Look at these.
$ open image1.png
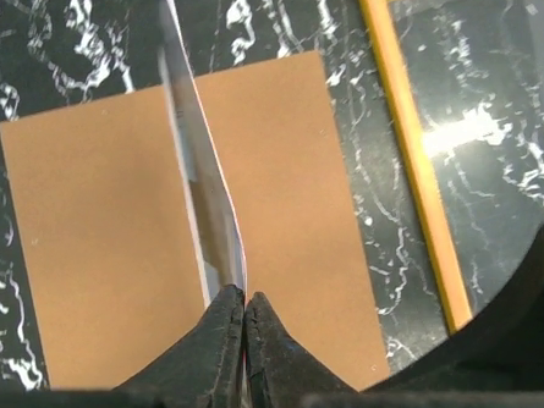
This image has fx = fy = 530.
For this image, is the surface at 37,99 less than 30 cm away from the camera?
No.

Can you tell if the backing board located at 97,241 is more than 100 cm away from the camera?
No.

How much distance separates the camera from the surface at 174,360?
Approx. 9.0 cm.

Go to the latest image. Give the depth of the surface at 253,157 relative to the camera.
Approx. 47.8 cm.

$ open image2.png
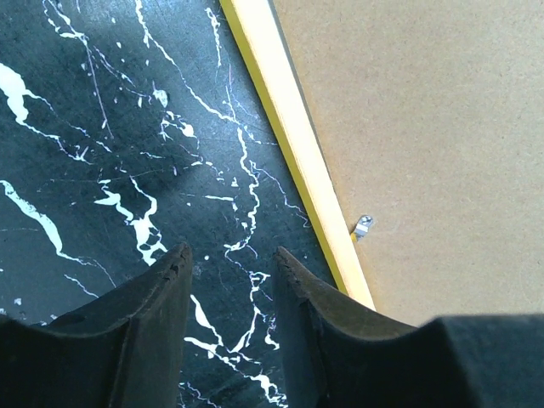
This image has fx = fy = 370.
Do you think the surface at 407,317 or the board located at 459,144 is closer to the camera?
The board located at 459,144.

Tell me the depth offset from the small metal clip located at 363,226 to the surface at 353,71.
Approx. -4.8 cm.

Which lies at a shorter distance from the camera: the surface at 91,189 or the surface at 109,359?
The surface at 109,359.

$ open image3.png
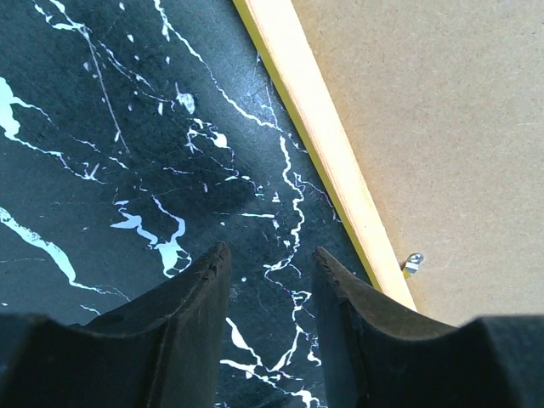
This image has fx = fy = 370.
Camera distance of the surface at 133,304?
Approx. 8.6 cm.

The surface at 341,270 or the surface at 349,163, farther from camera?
The surface at 349,163.

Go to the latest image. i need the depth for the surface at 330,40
Approx. 15.0 cm.

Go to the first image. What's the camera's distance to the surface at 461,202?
Approx. 47.4 cm.

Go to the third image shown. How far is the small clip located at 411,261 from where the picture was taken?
Approx. 22.1 cm.

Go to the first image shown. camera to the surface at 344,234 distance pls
Approx. 47.1 cm.

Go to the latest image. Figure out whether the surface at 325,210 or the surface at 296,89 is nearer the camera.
The surface at 296,89.

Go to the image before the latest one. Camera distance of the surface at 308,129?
Approx. 20.8 cm.

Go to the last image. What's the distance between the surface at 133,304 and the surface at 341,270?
Approx. 6.0 cm.

